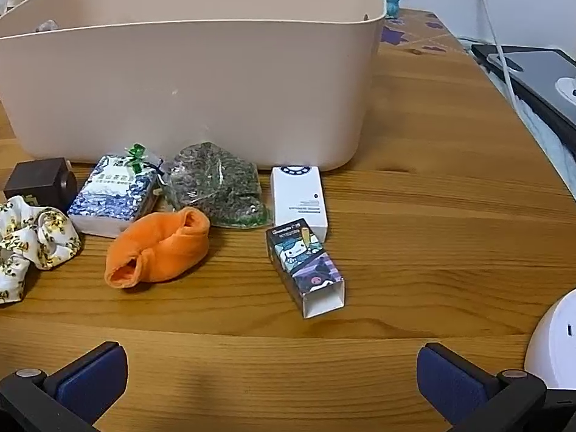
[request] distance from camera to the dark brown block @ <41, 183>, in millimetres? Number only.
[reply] 271
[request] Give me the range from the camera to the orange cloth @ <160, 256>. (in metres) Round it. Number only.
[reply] 0.25
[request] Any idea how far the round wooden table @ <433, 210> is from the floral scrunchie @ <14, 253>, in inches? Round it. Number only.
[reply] 11
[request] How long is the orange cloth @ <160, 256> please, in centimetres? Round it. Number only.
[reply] 6
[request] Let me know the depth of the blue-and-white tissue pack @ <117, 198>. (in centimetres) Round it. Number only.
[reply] 27
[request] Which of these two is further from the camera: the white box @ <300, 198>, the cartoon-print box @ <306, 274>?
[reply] white box
